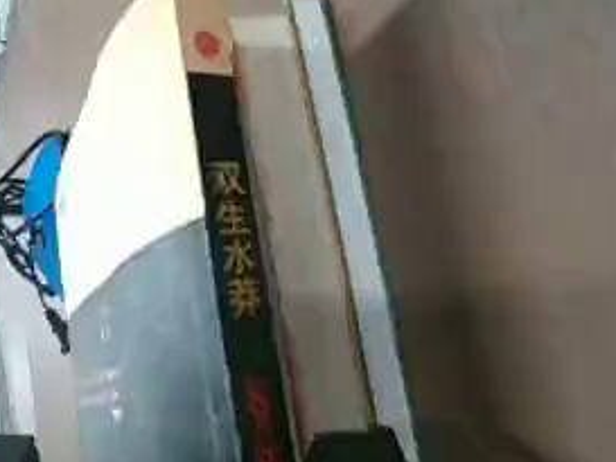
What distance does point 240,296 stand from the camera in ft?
0.511

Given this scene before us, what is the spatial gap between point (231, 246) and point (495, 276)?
50mm

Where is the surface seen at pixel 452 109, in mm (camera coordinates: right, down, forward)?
(28, -24, 176)

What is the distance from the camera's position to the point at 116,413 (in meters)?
0.218

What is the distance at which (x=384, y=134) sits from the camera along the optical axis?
0.202 metres

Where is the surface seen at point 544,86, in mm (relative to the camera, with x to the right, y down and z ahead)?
(39, -24, 149)

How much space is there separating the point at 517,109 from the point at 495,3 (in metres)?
0.020

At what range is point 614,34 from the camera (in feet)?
0.438

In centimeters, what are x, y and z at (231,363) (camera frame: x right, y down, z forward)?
(-1.3, 2.3, 15.1)

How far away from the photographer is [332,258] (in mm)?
196

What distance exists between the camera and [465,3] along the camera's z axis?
0.168 metres

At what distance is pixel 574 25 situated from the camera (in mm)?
141

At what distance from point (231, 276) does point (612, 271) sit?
0.206 feet

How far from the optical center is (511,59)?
157 mm

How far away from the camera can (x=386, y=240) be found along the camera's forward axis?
20.6 centimetres

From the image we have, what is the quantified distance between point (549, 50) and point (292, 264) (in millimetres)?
71

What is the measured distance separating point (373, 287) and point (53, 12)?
1.866ft
